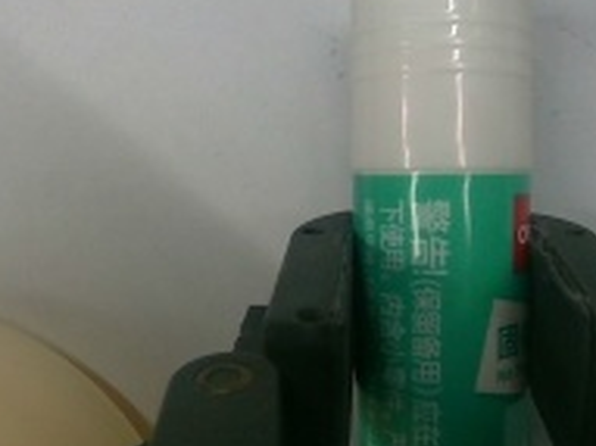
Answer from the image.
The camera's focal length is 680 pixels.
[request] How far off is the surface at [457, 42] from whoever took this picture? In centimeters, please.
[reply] roughly 6.9 cm
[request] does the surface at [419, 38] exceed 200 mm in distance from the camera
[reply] no
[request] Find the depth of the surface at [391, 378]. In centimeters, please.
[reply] roughly 7.4 cm
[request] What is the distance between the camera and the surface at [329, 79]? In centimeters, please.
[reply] roughly 11.0 cm
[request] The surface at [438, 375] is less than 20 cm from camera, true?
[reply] yes
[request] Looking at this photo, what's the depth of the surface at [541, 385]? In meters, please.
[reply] roughly 0.073 m
